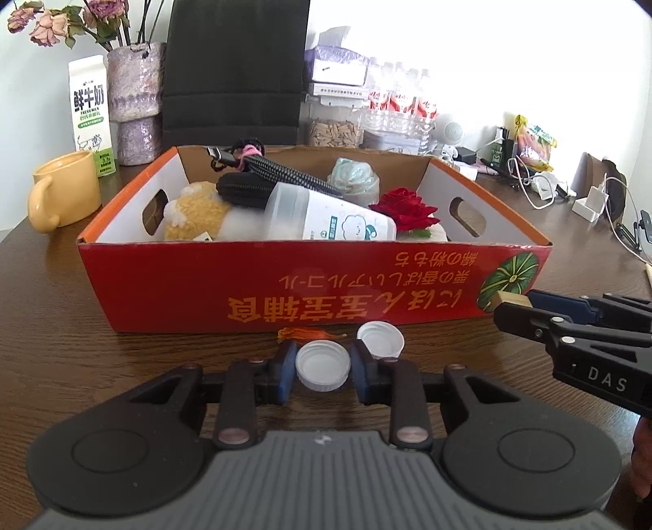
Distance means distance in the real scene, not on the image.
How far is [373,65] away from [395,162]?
1.135 feet

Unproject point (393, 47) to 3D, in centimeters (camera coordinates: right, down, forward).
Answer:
(15.7, -50.4, 53.6)

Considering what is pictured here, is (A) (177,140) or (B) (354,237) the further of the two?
(A) (177,140)

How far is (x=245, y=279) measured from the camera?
15.9 centimetres

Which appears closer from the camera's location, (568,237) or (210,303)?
(210,303)

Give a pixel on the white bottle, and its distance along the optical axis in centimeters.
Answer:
[326, 222], 17.9 centimeters

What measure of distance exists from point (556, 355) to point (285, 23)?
1.885ft

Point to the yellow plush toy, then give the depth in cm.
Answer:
(196, 214), 20.2 cm

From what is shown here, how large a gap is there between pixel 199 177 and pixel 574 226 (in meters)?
0.71

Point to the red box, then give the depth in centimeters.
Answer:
(310, 285), 16.9 centimeters

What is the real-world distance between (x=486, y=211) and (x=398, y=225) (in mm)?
108

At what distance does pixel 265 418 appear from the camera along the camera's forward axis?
0.472 ft

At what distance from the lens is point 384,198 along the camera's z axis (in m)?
0.26

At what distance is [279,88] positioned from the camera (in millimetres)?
462

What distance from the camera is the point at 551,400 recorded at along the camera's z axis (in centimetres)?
15.7

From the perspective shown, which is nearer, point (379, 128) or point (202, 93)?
point (202, 93)

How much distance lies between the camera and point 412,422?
0.07m

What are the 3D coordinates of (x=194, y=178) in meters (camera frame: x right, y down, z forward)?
(-0.157, -0.113, 0.335)

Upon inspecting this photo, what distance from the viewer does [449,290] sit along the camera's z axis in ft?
0.64

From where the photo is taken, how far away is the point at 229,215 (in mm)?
211
